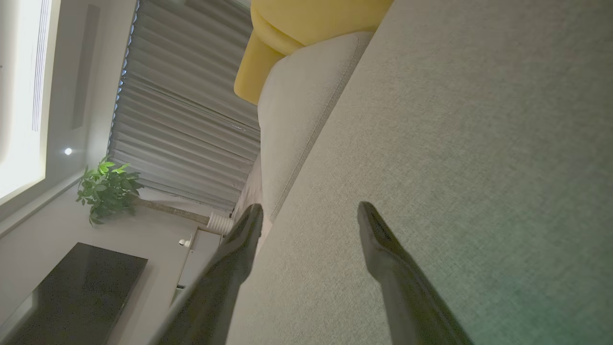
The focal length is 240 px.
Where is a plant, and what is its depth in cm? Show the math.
Position in the image: (109, 186)
Edge pixels: (100, 161), (115, 213)
Apparent size = sqrt((115 - 100)^2 + (213 - 161)^2) = 54 px
True size ≈ 68.2 cm
Distance from the camera = focal length * true size / apparent size = 240 * 68.2 / 54 = 303.1 cm
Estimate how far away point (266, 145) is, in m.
0.917
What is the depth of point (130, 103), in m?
3.182
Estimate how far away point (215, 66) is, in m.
3.158
